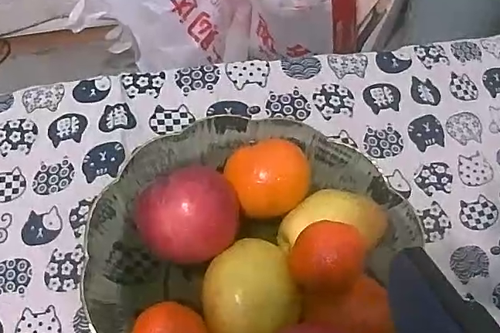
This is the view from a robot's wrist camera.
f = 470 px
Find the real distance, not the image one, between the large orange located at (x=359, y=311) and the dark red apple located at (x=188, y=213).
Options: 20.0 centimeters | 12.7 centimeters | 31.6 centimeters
12.7 centimeters

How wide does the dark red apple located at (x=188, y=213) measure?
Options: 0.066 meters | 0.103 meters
0.066 meters

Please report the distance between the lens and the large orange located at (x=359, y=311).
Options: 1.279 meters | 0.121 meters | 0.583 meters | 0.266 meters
0.266 meters

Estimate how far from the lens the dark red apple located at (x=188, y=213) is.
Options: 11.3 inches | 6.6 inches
11.3 inches

